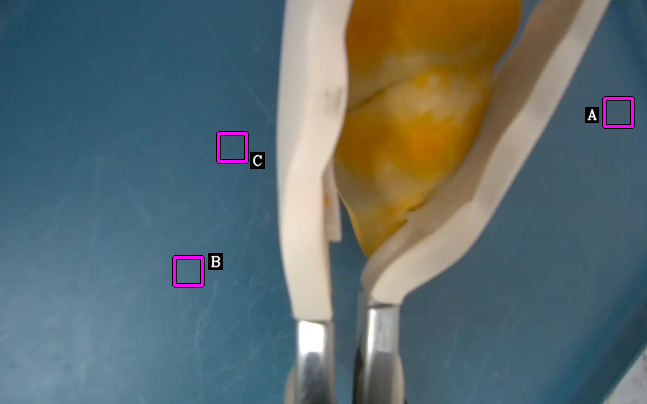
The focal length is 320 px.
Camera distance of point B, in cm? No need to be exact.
approx. 10 cm
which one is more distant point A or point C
point A
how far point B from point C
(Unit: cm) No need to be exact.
approx. 4 cm
